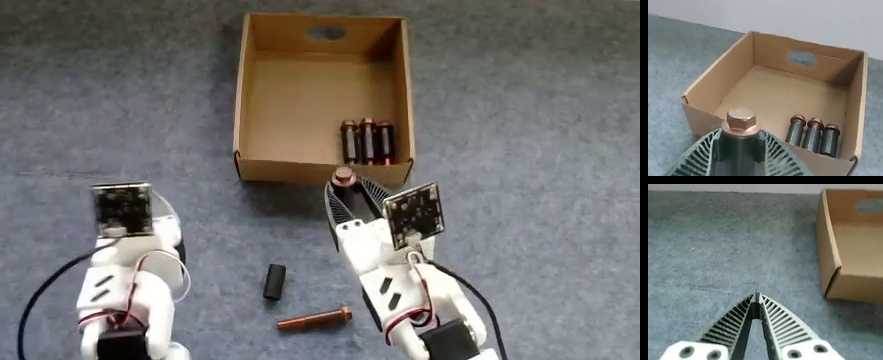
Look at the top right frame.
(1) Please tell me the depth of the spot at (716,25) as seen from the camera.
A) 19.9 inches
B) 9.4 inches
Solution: A)
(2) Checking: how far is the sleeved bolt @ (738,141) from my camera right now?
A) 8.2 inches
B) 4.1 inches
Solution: B)
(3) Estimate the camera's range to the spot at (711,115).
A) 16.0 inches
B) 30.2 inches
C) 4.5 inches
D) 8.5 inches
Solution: D)
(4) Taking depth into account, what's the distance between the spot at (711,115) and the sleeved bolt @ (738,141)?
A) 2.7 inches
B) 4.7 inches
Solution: B)
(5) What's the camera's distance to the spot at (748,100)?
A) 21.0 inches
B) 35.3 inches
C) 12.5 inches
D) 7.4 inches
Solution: C)
